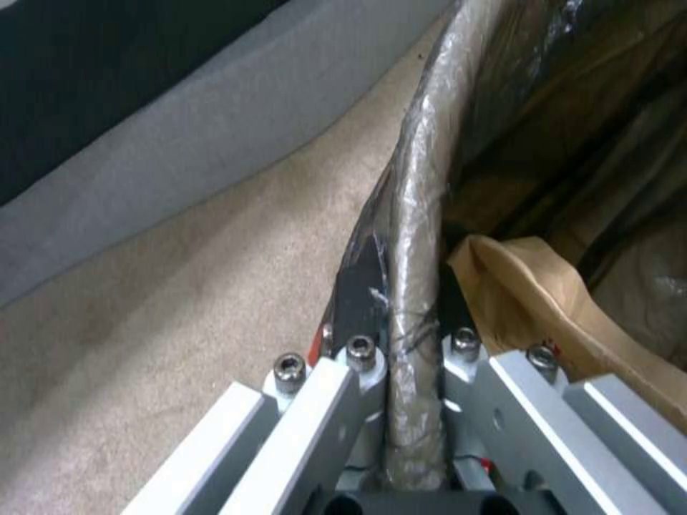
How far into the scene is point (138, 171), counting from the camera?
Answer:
49.4 centimetres
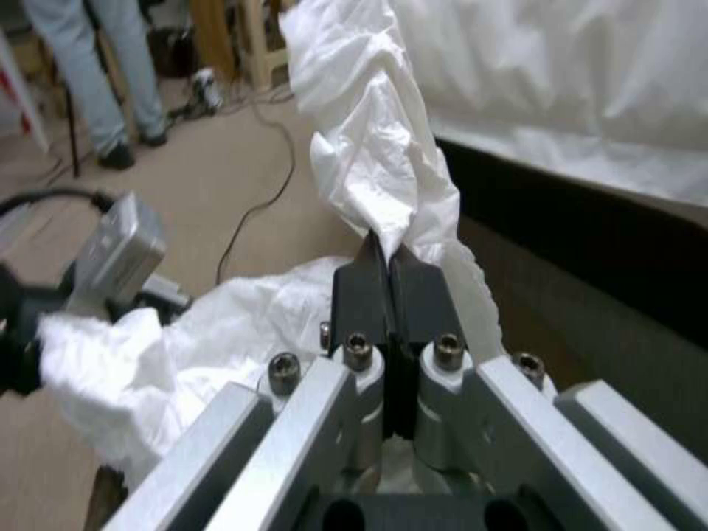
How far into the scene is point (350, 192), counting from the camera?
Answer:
14.8 centimetres
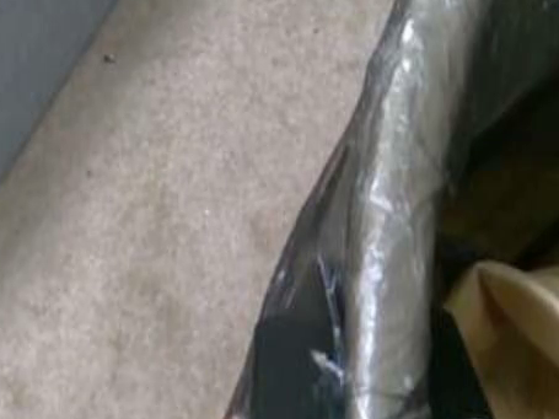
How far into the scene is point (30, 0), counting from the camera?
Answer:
56.7 centimetres
